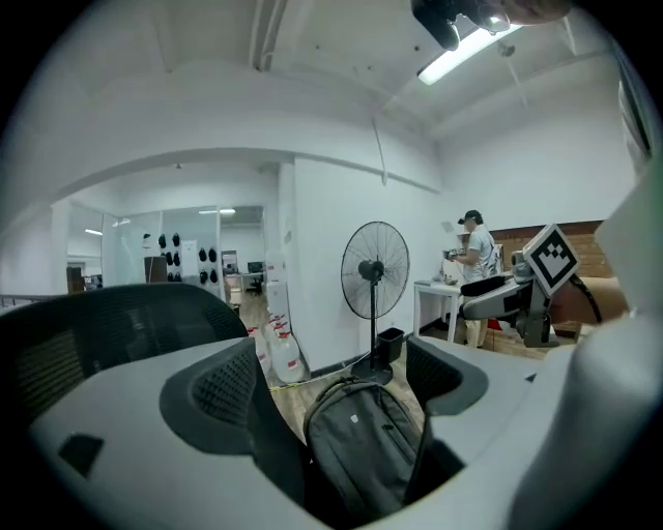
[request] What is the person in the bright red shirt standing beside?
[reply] The shirt is pale, not red; they're beside a white table.
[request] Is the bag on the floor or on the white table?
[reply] It's on the floor.
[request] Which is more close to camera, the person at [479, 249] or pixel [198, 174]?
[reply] Closer: the person at [479, 249]
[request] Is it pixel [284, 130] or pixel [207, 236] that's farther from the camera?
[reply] Pixel [207, 236] is deeper.
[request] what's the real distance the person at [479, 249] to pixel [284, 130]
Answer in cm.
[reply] 214 cm or so.
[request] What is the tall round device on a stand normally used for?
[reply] Blowing air to cool people or a room.
